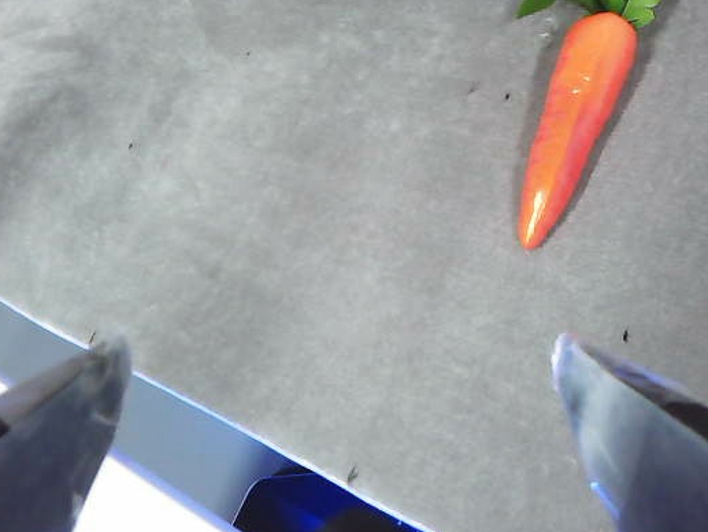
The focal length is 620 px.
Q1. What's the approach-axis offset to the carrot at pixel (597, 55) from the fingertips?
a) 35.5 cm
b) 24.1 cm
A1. b) 24.1 cm

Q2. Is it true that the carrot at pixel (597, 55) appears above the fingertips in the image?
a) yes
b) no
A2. a) yes

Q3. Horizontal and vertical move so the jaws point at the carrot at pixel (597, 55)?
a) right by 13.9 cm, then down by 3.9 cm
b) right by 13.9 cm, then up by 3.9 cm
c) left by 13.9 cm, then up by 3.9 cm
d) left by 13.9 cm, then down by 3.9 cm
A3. b) right by 13.9 cm, then up by 3.9 cm

